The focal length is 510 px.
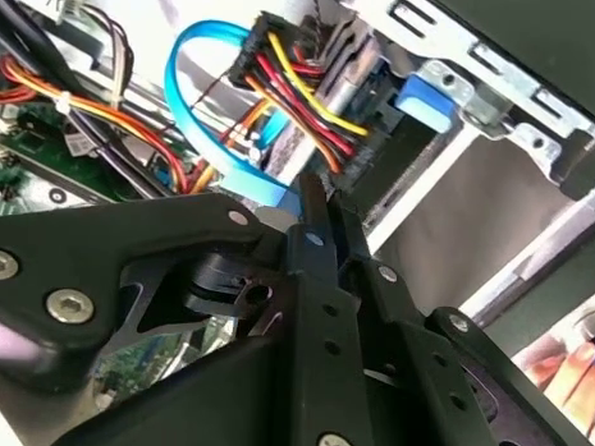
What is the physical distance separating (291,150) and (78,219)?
0.367ft

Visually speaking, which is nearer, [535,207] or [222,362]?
[222,362]

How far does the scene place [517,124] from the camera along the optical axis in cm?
15.5

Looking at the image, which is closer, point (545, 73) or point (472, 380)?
point (472, 380)

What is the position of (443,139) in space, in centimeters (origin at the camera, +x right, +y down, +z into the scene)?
(4.7, -2.7, 16.5)

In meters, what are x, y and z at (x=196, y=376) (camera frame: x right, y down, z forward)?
(-0.015, 0.023, 0.074)

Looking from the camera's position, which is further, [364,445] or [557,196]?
[557,196]

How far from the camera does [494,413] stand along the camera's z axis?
0.10 meters

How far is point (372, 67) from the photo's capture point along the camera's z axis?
0.16m

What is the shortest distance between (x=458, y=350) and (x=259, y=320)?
1.73 inches

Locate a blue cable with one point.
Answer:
(200, 141)

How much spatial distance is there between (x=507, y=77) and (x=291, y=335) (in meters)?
0.10

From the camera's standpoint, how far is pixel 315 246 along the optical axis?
12.0 cm

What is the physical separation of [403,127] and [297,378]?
10.8cm

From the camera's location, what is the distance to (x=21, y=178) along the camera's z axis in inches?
13.20

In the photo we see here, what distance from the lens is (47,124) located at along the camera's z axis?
0.32 metres

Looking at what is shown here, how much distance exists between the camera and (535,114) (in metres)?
0.14

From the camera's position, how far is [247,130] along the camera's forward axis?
0.843 ft
